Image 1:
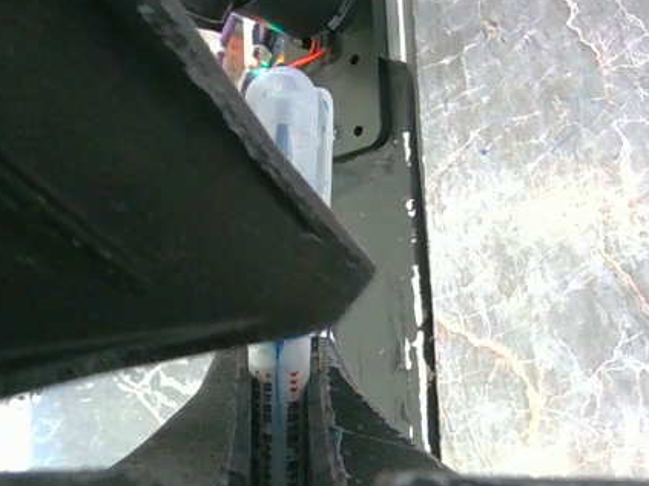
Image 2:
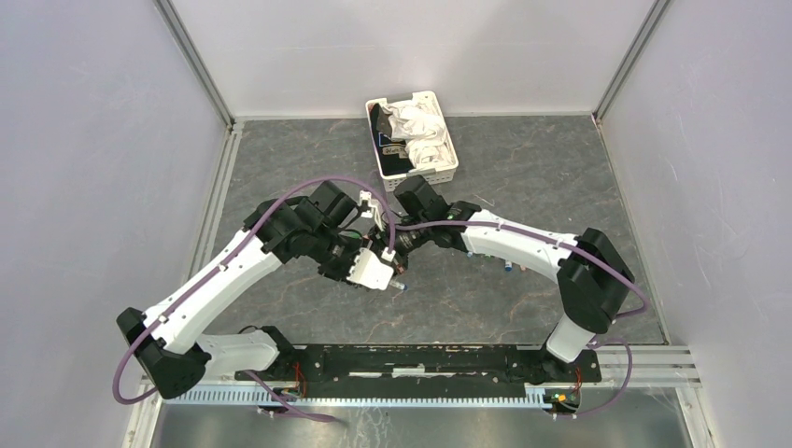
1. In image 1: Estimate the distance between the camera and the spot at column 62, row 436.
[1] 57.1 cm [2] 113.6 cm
[1] 57.1 cm
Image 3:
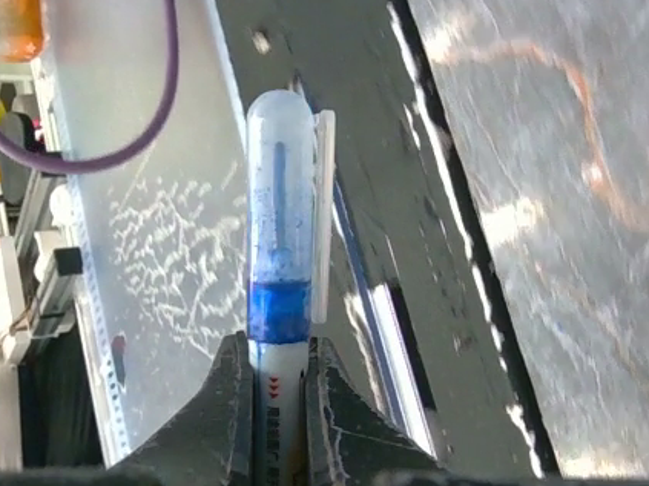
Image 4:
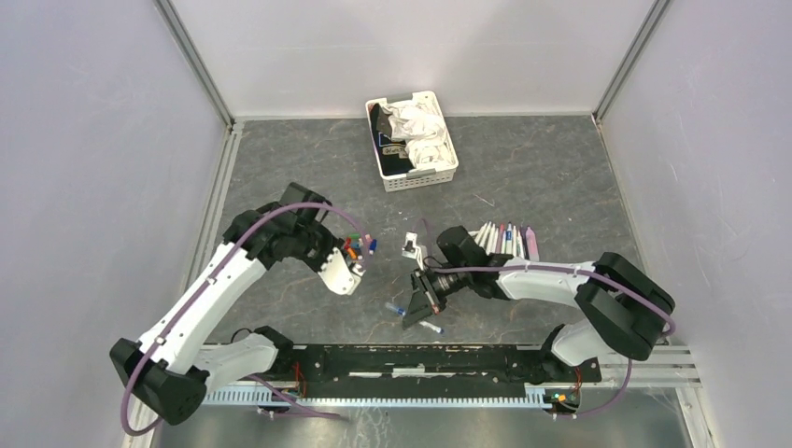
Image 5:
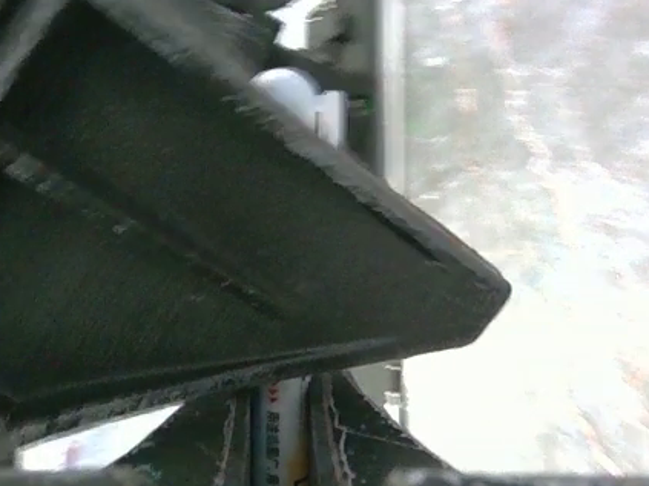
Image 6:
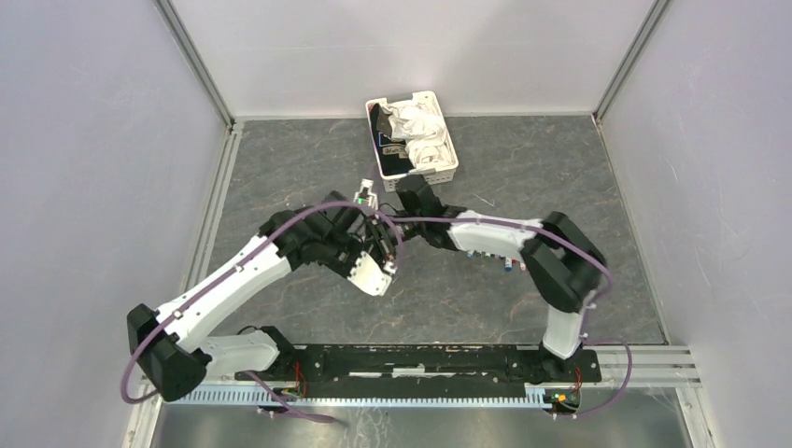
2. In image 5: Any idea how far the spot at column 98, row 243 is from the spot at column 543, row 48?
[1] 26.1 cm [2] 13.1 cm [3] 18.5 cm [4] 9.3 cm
[1] 26.1 cm
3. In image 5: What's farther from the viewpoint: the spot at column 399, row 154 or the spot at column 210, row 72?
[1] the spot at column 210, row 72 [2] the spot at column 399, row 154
[2] the spot at column 399, row 154
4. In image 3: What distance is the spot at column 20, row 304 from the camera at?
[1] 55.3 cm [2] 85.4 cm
[2] 85.4 cm
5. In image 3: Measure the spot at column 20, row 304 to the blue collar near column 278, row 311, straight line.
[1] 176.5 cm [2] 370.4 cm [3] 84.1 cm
[3] 84.1 cm
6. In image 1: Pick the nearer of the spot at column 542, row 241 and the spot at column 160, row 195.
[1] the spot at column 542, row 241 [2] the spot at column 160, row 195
[2] the spot at column 160, row 195
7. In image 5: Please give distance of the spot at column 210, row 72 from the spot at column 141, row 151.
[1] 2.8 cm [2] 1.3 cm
[2] 1.3 cm
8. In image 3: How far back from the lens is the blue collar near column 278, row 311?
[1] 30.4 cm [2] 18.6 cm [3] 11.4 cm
[3] 11.4 cm
